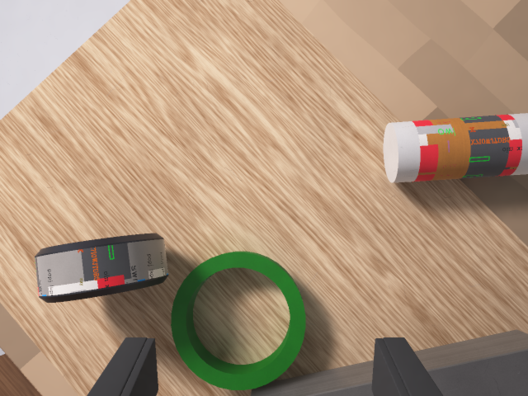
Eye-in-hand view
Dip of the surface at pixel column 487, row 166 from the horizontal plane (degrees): 49°
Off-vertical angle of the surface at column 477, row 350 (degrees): 0°
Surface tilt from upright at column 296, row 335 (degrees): 90°
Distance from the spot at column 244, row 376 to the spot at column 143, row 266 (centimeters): 11 cm
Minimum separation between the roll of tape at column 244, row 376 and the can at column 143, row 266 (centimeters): 1 cm
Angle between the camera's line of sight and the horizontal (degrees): 84°
